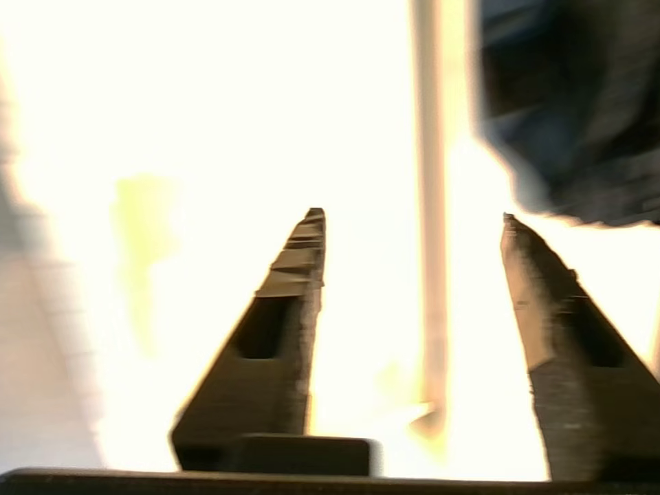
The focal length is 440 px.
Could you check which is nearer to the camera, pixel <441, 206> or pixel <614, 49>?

Pixel <614, 49>

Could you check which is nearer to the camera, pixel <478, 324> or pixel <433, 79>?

Pixel <433, 79>

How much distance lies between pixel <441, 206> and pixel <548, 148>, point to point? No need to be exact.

~0.08 metres

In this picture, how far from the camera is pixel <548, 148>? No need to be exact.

~0.22 metres

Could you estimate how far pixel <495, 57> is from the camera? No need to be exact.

~0.21 metres

